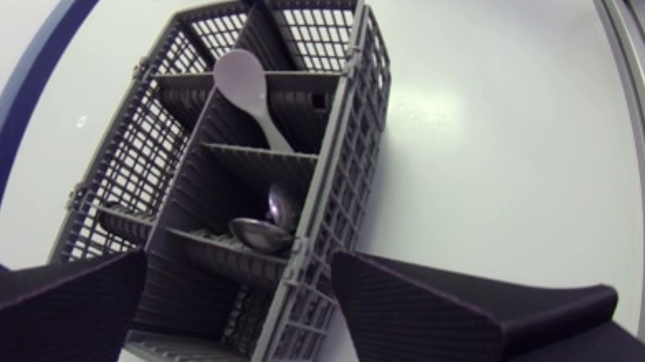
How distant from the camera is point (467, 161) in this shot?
27.1 cm

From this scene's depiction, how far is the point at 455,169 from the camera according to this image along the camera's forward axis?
0.890 ft

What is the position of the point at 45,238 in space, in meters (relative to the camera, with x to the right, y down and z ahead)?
(-0.314, 0.073, 0.343)

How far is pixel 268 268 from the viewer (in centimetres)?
17.3

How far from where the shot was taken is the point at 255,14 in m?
0.23

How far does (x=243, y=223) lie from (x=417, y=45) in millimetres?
259

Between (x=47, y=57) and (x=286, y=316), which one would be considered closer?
(x=47, y=57)

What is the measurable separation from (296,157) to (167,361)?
4.40 inches

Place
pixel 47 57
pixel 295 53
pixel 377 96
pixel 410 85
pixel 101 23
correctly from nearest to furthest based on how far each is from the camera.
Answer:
pixel 47 57 → pixel 377 96 → pixel 295 53 → pixel 410 85 → pixel 101 23

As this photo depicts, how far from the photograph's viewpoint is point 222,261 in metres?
0.18

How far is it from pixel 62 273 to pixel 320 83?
6.65 inches

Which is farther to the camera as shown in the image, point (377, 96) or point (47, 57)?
point (377, 96)

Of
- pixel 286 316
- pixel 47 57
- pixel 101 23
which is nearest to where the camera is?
pixel 47 57

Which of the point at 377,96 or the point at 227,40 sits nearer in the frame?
the point at 377,96

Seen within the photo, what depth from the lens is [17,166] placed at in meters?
0.42

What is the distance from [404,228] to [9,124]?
0.24m

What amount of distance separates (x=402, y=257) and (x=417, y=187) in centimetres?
5.2

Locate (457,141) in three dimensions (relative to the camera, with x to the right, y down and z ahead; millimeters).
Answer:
(107, -29, 280)

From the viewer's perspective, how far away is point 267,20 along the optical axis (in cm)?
23.7

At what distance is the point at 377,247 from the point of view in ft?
0.86

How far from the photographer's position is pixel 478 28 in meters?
0.32

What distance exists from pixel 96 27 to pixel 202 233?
54.2cm

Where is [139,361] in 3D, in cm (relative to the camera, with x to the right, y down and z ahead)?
(-14.3, 15.4, 25.9)
